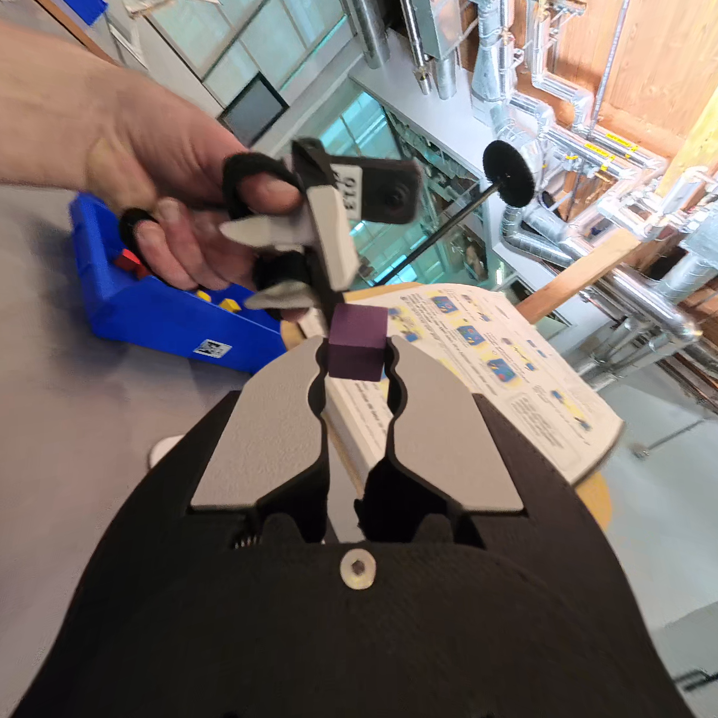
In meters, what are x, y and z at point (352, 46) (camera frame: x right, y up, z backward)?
(-0.094, 4.247, -4.095)

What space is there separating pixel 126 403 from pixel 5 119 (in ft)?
0.762

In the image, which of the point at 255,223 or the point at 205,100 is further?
the point at 205,100

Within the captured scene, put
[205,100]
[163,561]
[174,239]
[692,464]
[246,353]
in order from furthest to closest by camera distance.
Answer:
[205,100] → [692,464] → [246,353] → [174,239] → [163,561]

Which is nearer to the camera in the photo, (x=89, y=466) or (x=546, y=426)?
(x=89, y=466)

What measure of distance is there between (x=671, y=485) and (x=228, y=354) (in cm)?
481.5

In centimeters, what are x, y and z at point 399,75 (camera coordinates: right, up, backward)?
(52.6, 363.8, -386.9)

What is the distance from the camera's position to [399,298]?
15.59 inches

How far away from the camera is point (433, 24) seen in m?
2.740

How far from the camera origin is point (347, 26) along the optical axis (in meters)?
4.051

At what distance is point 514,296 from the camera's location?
4.357 meters

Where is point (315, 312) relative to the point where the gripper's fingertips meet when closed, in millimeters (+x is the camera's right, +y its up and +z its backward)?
(-48, 44, -192)

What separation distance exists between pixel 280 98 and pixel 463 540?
193.1cm

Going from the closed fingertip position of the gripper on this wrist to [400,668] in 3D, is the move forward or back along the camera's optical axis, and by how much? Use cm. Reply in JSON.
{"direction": "back", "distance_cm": 10.4}

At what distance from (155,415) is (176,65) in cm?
482.9

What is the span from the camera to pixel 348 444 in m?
0.250

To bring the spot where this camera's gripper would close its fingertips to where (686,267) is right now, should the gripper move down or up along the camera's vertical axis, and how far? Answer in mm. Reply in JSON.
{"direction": "up", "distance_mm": 629}

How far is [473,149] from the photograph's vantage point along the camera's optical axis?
3.192 metres

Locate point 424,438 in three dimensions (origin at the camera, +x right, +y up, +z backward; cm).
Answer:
(1.7, -2.1, -7.9)

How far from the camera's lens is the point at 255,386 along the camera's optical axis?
9.5cm

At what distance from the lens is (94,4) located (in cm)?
123.1

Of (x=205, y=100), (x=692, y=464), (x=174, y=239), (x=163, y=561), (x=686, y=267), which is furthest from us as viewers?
(x=205, y=100)

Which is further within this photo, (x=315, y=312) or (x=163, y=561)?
(x=315, y=312)

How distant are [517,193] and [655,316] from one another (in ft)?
5.532

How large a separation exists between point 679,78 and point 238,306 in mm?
3483

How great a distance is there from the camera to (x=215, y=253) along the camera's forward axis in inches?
7.26

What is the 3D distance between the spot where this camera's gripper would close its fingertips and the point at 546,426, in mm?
284
